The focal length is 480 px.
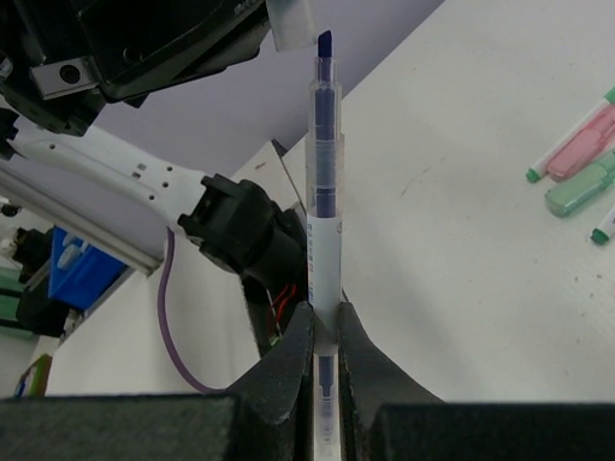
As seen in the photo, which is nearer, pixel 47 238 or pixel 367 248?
pixel 367 248

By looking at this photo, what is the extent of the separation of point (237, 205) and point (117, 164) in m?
0.124

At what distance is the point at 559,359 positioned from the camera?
32.3 centimetres

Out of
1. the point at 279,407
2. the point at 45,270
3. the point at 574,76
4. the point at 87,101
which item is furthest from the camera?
the point at 45,270

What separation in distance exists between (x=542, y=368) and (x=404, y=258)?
0.177m

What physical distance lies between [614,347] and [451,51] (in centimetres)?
43.6

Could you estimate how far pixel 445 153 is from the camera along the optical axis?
0.515 meters

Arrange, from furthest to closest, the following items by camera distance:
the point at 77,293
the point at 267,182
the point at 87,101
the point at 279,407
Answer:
the point at 77,293 → the point at 267,182 → the point at 87,101 → the point at 279,407

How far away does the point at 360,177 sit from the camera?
596 mm

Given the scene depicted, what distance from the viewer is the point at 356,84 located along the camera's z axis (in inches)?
30.36

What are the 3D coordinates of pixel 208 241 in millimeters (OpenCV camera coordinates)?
(-98, 11, 477)

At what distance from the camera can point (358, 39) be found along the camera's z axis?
0.729 meters

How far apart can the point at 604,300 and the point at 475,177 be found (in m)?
0.181

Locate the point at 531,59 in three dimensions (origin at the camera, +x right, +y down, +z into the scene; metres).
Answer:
(0.243, -0.185, 0.503)

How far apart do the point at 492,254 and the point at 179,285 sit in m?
0.504

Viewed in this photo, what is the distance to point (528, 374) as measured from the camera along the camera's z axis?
1.089 ft

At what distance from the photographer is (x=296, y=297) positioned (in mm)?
528

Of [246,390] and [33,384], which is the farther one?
[33,384]

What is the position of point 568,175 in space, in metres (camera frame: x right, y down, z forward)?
(0.220, -0.047, 0.387)

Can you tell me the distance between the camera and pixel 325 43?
111 millimetres

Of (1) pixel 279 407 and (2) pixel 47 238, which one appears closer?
(1) pixel 279 407

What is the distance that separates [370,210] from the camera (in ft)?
1.802

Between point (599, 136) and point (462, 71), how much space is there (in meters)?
0.225
